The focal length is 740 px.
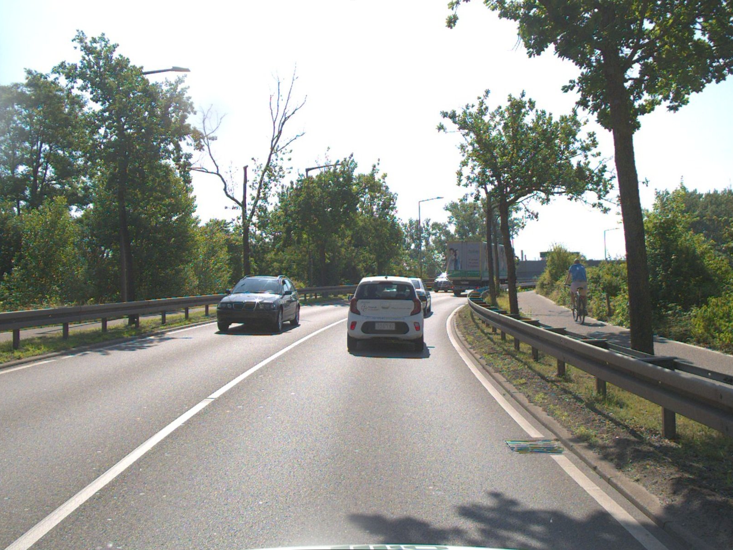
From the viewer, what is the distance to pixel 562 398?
8447 mm

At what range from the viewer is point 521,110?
18.2m

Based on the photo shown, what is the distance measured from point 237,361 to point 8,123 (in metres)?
40.5

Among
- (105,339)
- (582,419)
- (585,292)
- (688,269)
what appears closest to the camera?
(582,419)

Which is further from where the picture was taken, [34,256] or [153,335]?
[34,256]

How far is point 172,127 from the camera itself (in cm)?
1985

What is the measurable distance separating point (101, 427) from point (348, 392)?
334 centimetres

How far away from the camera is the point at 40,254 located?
29.4 m

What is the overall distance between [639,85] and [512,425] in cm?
515

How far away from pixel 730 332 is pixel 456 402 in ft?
22.0

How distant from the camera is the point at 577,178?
60.0 ft

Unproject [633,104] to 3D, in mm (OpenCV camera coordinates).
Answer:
(3667, -2238, 10242)

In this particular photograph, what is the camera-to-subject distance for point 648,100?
8.59 metres

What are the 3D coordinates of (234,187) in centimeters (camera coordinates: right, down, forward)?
(-584, -370, 3257)

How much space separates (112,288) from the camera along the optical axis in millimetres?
33404

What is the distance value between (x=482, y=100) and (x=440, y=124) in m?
2.46

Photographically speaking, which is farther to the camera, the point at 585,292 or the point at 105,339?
the point at 585,292

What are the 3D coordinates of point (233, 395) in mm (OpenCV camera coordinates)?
(-1664, 1446, 9257)

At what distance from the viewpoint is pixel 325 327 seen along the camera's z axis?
841 inches

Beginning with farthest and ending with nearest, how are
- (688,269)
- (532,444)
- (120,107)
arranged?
(120,107) > (688,269) > (532,444)

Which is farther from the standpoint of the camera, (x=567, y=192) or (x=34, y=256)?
(x=34, y=256)

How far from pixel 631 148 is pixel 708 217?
16.9m

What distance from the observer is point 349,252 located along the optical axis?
6012 cm
